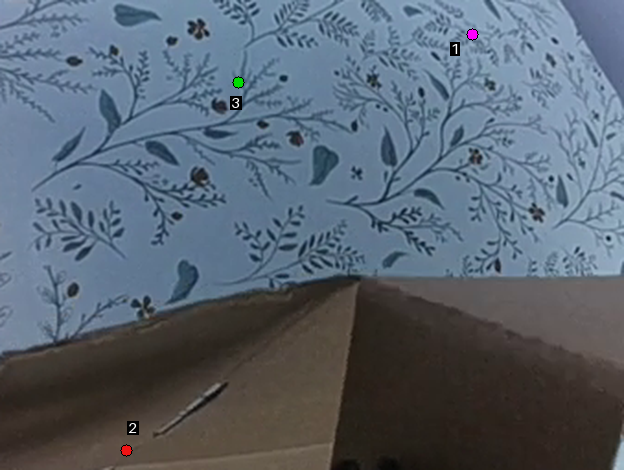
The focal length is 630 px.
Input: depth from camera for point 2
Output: Roughly 0.248 meters.
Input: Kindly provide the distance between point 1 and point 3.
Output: Straight line: 0.269 meters.
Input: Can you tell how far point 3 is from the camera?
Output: Its depth is about 0.408 meters.
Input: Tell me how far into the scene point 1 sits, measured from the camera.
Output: Approximately 0.561 meters.
